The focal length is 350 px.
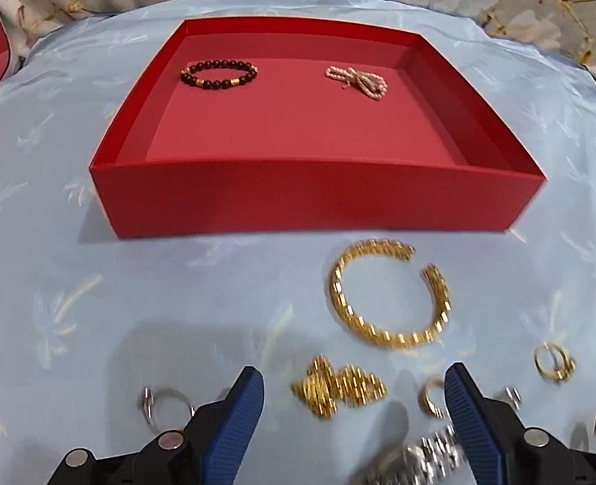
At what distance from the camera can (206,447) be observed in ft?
0.235

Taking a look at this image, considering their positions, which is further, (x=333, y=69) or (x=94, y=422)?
(x=333, y=69)

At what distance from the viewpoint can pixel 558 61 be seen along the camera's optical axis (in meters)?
0.447

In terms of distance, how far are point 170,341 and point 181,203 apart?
63mm

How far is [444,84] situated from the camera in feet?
0.887

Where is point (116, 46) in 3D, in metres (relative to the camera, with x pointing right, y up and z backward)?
(-0.225, 0.236, -0.332)

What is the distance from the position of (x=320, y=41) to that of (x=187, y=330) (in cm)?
30.4

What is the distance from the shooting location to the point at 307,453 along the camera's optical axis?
0.116 m

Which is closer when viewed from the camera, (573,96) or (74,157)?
(74,157)

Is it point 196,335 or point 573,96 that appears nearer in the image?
point 196,335

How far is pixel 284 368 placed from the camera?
13.9 cm

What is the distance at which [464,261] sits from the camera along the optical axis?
0.183m

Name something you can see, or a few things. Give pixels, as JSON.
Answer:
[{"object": "gold ring", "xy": [554, 361]}, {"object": "dark beaded bracelet", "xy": [220, 74]}, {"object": "silver ring", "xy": [164, 402]}, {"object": "open gold bangle", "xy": [389, 301]}, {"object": "blue cloth", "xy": [39, 261]}, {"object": "small gold hoop", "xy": [432, 399]}]

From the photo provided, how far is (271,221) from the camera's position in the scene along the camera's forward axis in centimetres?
17.6

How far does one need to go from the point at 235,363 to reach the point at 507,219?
0.179m

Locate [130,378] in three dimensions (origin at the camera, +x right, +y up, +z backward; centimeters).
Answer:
(-7.3, -5.5, -12.9)

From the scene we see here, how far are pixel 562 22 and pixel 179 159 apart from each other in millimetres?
658

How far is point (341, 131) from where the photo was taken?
25.1cm
